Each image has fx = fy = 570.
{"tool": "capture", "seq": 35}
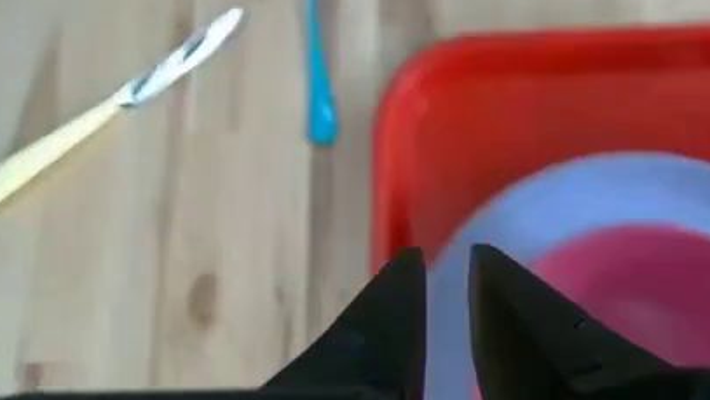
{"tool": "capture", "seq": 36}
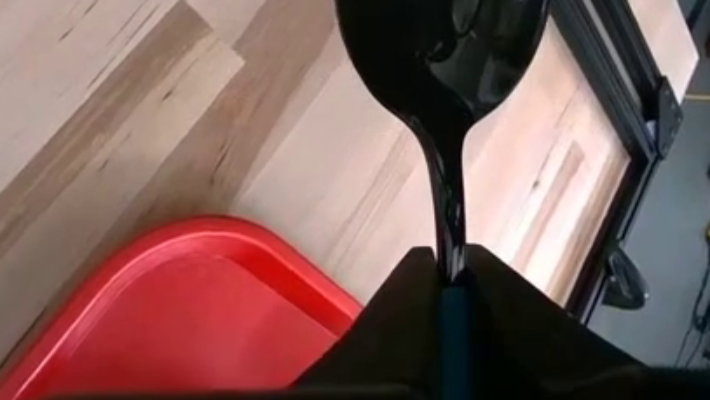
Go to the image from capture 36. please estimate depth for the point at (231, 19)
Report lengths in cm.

approximately 28.9 cm

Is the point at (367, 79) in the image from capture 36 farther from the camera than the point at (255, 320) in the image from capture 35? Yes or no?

no

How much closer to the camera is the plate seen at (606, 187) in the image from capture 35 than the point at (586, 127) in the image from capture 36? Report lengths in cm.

19.2 cm

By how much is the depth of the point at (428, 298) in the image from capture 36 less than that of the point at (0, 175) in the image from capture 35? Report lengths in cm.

30.1 cm

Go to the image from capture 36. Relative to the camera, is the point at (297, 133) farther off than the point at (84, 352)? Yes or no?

yes

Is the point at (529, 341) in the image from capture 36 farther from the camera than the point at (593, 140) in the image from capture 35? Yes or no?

no

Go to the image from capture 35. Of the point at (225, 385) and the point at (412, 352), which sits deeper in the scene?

the point at (225, 385)

